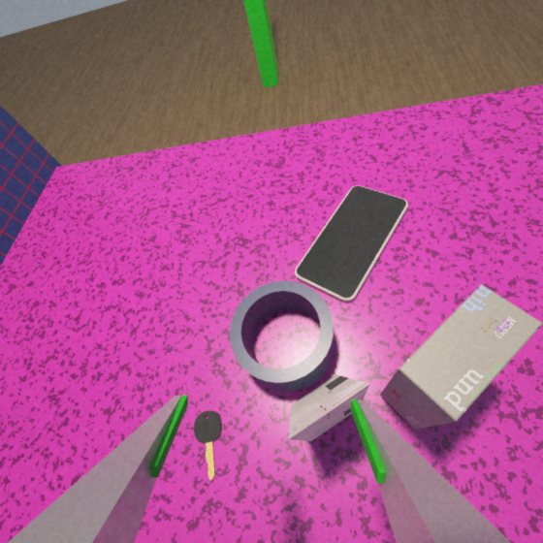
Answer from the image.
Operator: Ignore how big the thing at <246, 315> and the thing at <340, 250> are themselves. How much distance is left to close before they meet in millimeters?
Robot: 20 mm.
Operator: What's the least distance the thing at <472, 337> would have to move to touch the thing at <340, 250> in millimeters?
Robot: 82 mm.
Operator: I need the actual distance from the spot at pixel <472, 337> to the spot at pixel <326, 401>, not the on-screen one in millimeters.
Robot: 98 mm.
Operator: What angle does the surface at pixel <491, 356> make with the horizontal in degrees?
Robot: 0 deg.
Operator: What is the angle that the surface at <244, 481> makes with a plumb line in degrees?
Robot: 90 deg.
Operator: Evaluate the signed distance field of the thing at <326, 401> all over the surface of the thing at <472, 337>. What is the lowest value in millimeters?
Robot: 23 mm.
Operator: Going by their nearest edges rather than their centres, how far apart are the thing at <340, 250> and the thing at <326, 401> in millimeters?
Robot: 78 mm.
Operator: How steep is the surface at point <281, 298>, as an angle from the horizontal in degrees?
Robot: 90 deg.
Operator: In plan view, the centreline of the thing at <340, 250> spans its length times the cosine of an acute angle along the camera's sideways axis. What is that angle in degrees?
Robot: 55 deg.
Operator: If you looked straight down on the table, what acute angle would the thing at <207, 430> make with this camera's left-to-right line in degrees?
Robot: 79 deg.
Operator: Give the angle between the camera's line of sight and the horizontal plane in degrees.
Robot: 58 deg.
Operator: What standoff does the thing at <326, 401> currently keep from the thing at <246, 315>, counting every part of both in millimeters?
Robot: 5 mm.
